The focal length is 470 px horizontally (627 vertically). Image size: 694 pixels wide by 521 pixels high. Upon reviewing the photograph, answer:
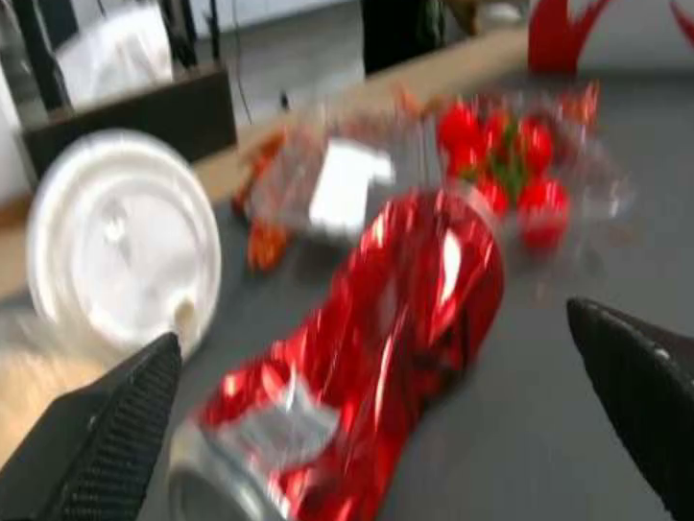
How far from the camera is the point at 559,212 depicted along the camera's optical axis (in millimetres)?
358

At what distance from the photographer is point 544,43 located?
0.703 metres

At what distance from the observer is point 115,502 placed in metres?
0.084

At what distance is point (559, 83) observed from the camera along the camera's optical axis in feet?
2.205

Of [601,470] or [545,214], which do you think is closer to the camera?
[601,470]

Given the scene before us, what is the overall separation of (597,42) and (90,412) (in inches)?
28.61

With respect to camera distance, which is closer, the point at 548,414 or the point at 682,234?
the point at 548,414

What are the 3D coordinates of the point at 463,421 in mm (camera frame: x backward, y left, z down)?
(-240, -59, 62)

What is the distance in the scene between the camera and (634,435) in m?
0.097

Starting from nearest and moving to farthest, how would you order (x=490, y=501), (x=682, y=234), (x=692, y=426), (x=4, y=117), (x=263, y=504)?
1. (x=692, y=426)
2. (x=263, y=504)
3. (x=490, y=501)
4. (x=682, y=234)
5. (x=4, y=117)

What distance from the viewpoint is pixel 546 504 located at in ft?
0.638

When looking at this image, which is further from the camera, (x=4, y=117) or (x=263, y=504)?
(x=4, y=117)

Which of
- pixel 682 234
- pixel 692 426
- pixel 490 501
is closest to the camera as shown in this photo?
pixel 692 426

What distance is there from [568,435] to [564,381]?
3.5 cm

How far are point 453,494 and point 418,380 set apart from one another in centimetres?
4.3

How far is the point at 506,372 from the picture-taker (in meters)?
0.265

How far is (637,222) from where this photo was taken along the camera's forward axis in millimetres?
381

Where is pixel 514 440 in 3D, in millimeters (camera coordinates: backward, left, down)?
(-225, -80, 65)

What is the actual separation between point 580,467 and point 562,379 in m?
0.053

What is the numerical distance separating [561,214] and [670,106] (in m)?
0.355

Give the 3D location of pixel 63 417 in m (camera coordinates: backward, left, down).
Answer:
(-0.083, 0.052, 0.022)

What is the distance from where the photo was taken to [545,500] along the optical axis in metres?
0.196

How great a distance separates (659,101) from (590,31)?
0.112m
